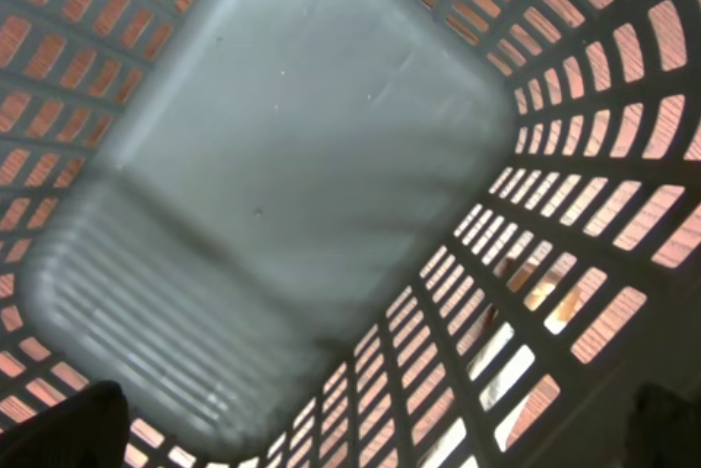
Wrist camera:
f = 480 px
Relative to my fingers, the grey basket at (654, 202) is on my right.
Ignoring sideways offset, the grey basket is ahead of the fingertips along the gripper's pointing direction by 3.3 in.
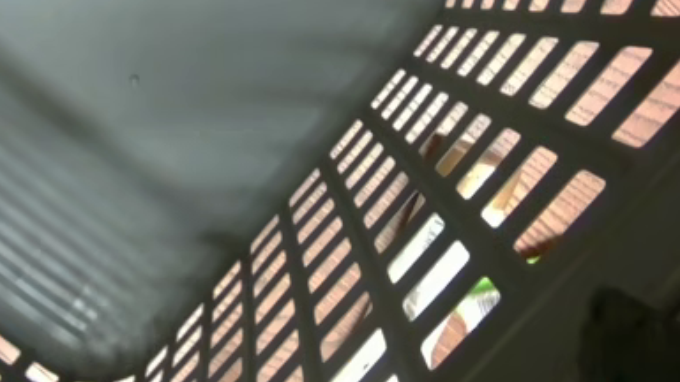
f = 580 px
Relative to my fingers, the grey basket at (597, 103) is on my right.
Ignoring sideways offset, the grey basket is ahead of the fingertips along the gripper's pointing direction by 2.8 in.
